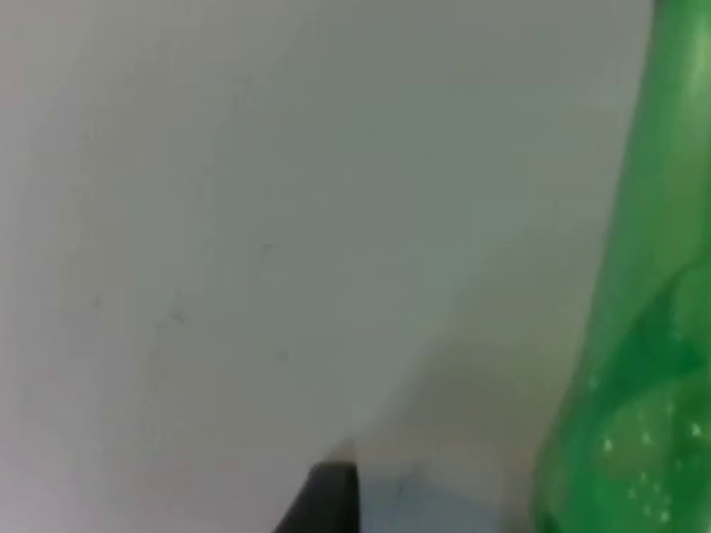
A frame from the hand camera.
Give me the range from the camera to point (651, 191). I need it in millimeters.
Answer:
~113 millimeters.
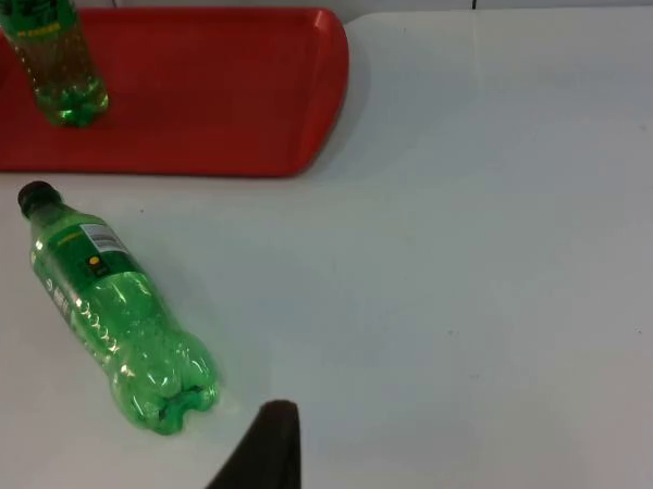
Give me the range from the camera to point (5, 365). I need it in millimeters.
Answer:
~465 millimeters.
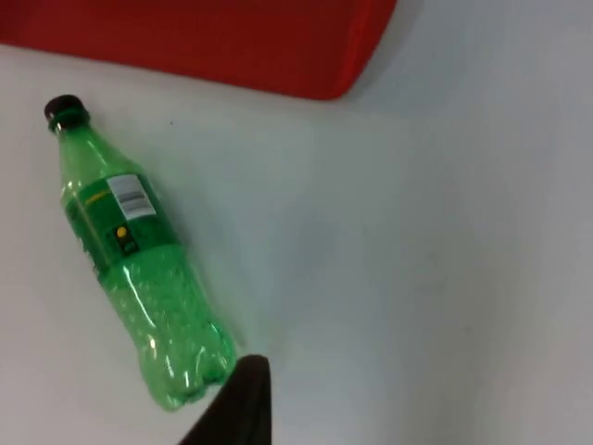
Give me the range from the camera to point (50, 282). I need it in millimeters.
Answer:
~440 millimeters.
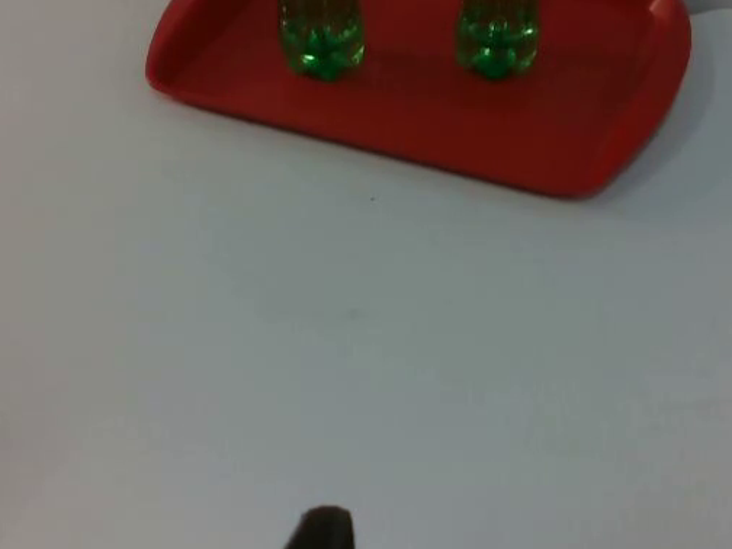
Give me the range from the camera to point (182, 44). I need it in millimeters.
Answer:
~686 millimeters.
